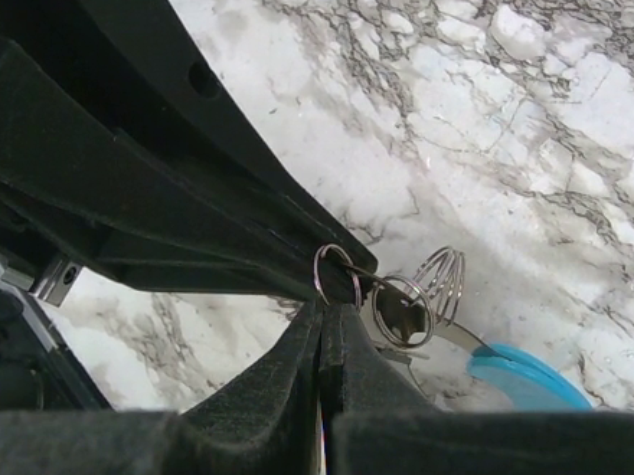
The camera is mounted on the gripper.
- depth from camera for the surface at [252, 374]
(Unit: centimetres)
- Approx. 10cm.
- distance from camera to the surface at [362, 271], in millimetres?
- Approx. 172mm.
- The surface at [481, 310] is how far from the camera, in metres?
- Approx. 0.31m.
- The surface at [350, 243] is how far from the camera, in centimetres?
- Approx. 17cm.
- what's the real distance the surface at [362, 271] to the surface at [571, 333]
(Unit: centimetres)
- Approx. 17cm.
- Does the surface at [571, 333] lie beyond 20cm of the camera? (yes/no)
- Yes.
